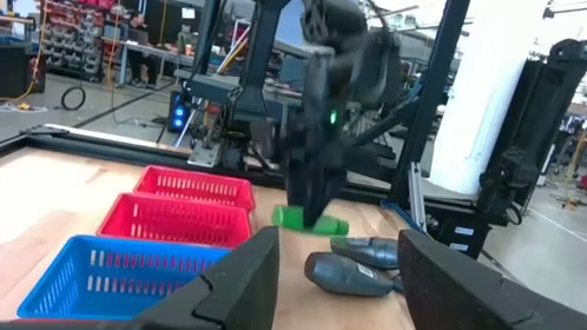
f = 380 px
- Can you see whether the spot at (x=489, y=278) or the spot at (x=290, y=269) is farther from the camera?
1. the spot at (x=290, y=269)
2. the spot at (x=489, y=278)
- 1
- Can you see whether the spot at (x=19, y=275) or the spot at (x=208, y=213) is farther from the camera?
1. the spot at (x=19, y=275)
2. the spot at (x=208, y=213)
- 2
- Can you see whether the spot at (x=203, y=241) or the spot at (x=274, y=251) is farther from the camera?
1. the spot at (x=274, y=251)
2. the spot at (x=203, y=241)
- 2
- How much is the distance from the spot at (x=290, y=269) to the spot at (x=203, y=241)?
1. 14.5 cm
2. 9.6 cm
3. 21.9 cm
- 2
- What's the spatial distance between the spot at (x=208, y=213) and the spot at (x=274, y=251)?
1. 19.8 cm
2. 12.5 cm
3. 49.7 cm
4. 31.3 cm
- 4
